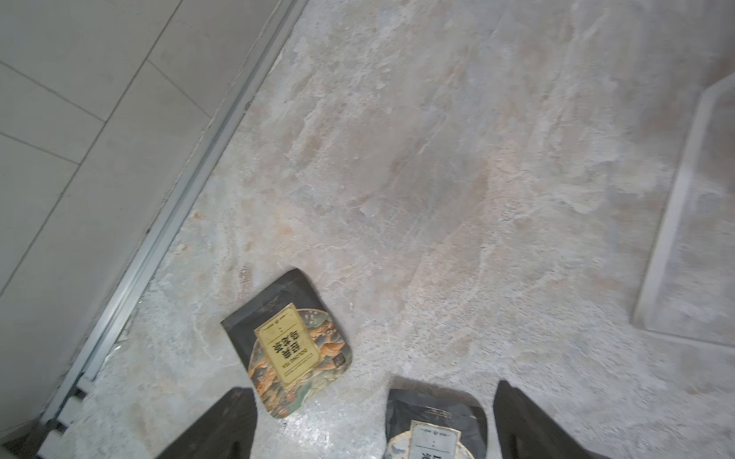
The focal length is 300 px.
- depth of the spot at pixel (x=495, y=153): 258 millimeters
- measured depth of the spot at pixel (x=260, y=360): 247 millimeters
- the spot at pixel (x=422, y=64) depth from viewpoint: 276 millimeters
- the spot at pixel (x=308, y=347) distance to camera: 241 millimeters
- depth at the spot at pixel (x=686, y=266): 231 millimeters
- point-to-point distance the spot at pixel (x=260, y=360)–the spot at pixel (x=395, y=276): 125 millimeters
